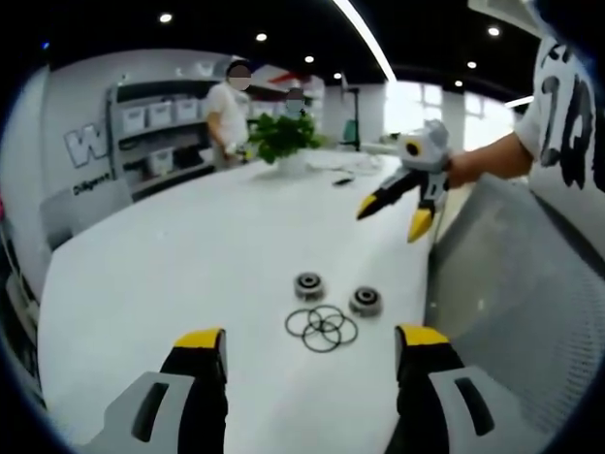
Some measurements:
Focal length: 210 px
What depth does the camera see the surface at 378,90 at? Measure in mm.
Close to 3946 millimeters.
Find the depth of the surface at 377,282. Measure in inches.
It's roughly 11.3 inches from the lens.
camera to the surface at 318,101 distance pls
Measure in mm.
Roughly 3971 millimeters.
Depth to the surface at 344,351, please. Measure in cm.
19.0 centimeters, roughly.
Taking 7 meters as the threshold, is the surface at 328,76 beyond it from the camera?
no
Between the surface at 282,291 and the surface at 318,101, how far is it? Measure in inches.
Estimated: 185.0 inches.
